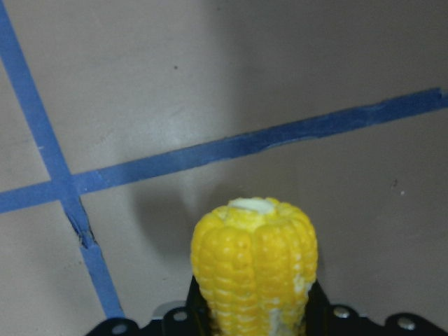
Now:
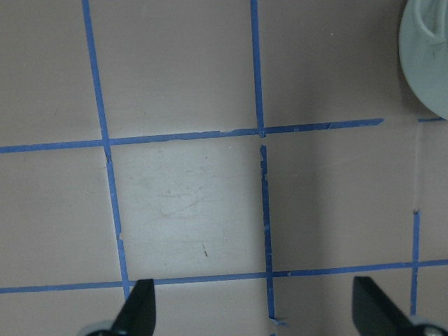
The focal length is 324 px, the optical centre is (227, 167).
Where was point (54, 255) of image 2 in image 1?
out of view
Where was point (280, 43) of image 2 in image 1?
out of view
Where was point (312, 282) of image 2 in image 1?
out of view
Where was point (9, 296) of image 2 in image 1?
out of view
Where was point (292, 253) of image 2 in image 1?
out of view
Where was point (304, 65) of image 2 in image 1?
out of view
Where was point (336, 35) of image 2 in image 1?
out of view
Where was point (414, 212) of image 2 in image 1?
out of view
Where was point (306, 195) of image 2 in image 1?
out of view
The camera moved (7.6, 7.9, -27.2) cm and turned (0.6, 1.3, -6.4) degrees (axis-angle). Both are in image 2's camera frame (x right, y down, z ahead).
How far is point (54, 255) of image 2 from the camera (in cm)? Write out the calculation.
Match in image 1: out of view, so can't triangulate
Depth by eye ≈ 53.2 cm
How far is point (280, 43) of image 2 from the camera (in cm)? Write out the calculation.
Match in image 1: out of view, so can't triangulate
Depth by eye ≈ 46.7 cm
